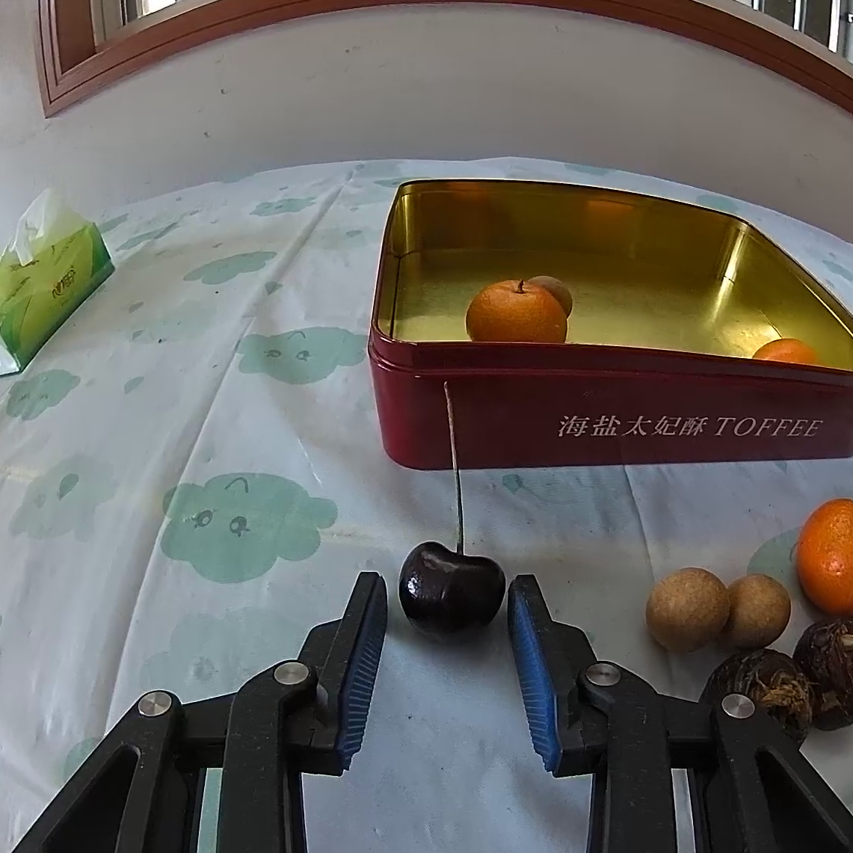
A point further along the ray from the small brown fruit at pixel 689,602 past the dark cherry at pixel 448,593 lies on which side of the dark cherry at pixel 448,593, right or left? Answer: left
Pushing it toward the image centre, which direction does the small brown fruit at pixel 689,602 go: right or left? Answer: left
